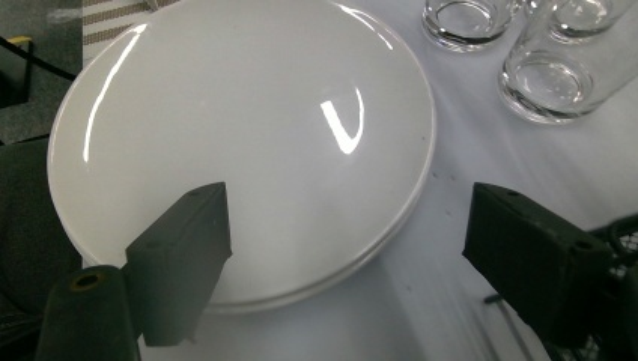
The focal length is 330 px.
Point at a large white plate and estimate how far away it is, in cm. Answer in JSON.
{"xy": [258, 94], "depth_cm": 19.7}
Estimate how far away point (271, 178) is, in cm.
16.9
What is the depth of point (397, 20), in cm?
23.5
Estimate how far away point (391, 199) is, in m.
0.15
